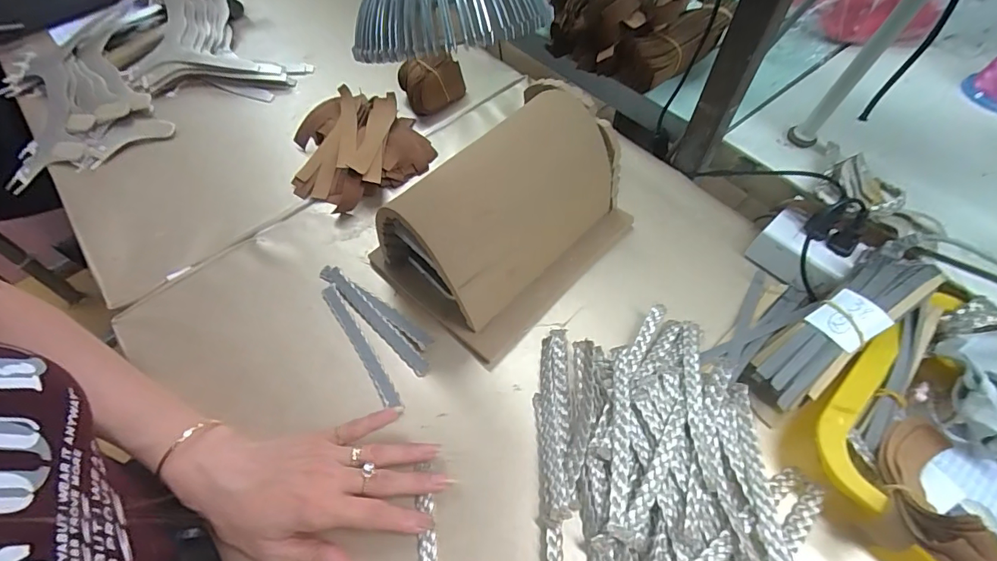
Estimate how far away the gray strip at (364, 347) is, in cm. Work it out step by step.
Endpoints: (327, 286), (395, 407)
Real size ≈ 12.0 cm
Apparent size = √((395 - 327)² + (407 - 286)²) = 139 px
Focal length ≈ 450 px
Distance = focal length · real size / apparent size = 450 · 12.0 / 139 = 38.8 cm
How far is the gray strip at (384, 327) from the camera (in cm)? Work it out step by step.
Endpoints: (324, 267), (427, 372)
Real size ≈ 13.1 cm
Apparent size = √((427 - 324)² + (372 - 267)²) = 147 px
Distance = focal length · real size / apparent size = 450 · 13.1 / 147 = 40.1 cm
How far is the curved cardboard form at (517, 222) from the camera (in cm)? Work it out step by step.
Endpoints: (398, 292), (588, 102)
Real size ≈ 23.0 cm
Apparent size = √((588 - 398)² + (292 - 102)²) = 269 px
Distance = focal length · real size / apparent size = 450 · 23.0 / 269 = 38.5 cm
